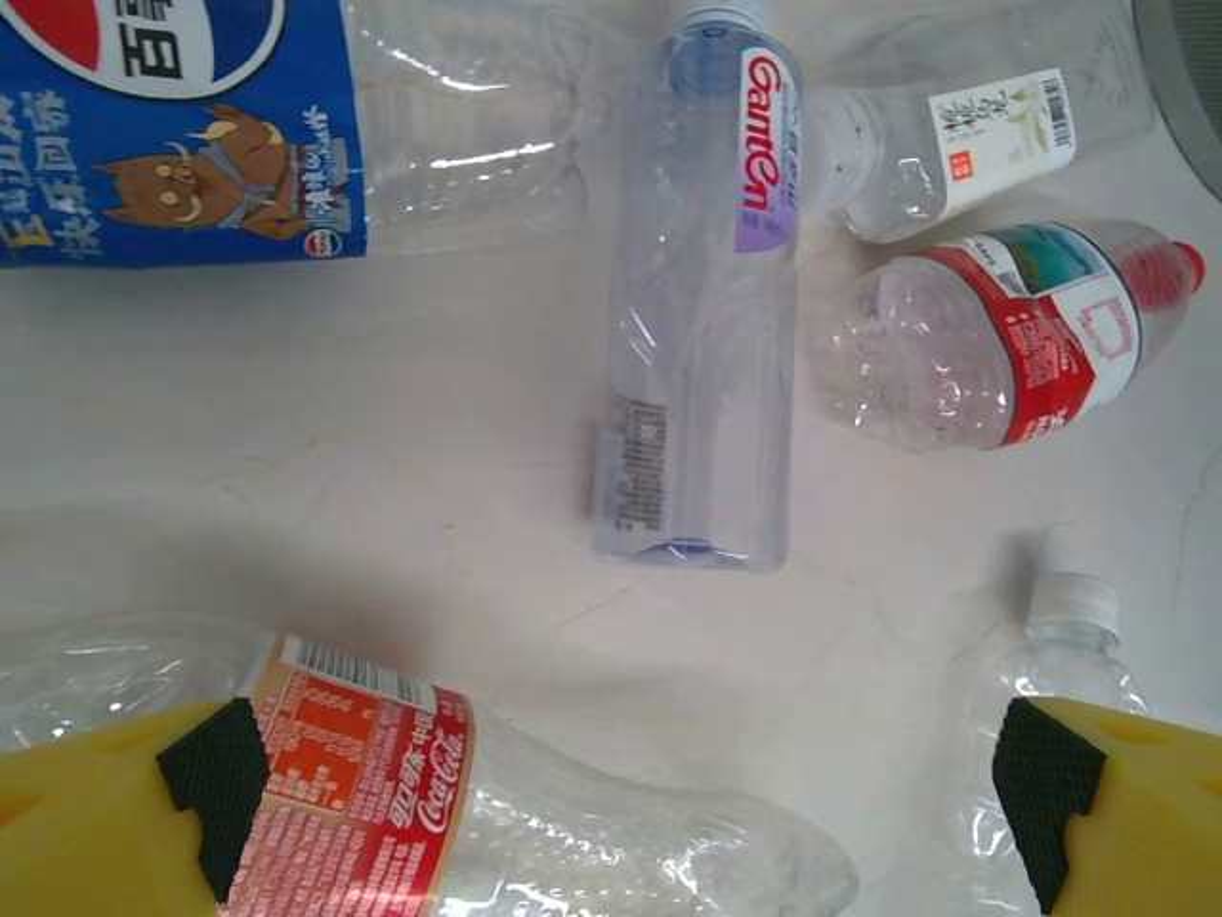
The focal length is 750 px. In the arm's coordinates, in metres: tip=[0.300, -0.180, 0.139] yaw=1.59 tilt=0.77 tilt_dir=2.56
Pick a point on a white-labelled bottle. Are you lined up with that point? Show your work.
White-labelled bottle: pixel (694, 449)
Going straight down, the gripper lands at: (404, 658)
Error right in the picture ≈ 0.066 m
Error up in the picture ≈ 0.055 m
Picture right, in the arm's axes = (cos(yaw), sin(yaw)) = (cos(1.59), sin(1.59)) = (-0.019, 1.000)
Picture up, in the arm's axes = (-sin(yaw), cos(yaw)) = (-1.000, -0.019)
Move = error right × picture right + error up × picture up = 0.066 × (-0.019, 1.000) + 0.055 × (-1.000, -0.019) = (-0.056, 0.065) m
New position = tip + move = (0.300, -0.180) + (-0.056, 0.065) = (0.244, -0.115) m
Distance to move = √((-0.056)² + 0.065²) = 0.086 m
Lined up (within 0.02 m)? 0.086 ≥ 0.02, so no
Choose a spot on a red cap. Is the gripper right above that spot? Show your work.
Red cap: pixel (1194, 256)
Going straight down, the gripper lands at: (404, 658)
Error right in the picture ≈ 0.347 m
Error up in the picture ≈ 0.165 m
Picture right, in the arm's axes = (cos(yaw), sin(yaw)) = (cos(1.59), sin(1.59)) = (-0.019, 1.000)
Picture up, in the arm's axes = (-sin(yaw), cos(yaw)) = (-1.000, -0.019)
Move = error right × picture right + error up × picture up = 0.347 × (-0.019, 1.000) + 0.165 × (-1.000, -0.019) = (-0.172, 0.344) m
New position = tip + move = (0.300, -0.180) + (-0.172, 0.344) = (0.128, 0.164) m
Distance to move = √((-0.172)² + 0.344²) = 0.385 m
Lined up (within 0.02 m)? 0.385 ≥ 0.02, so no
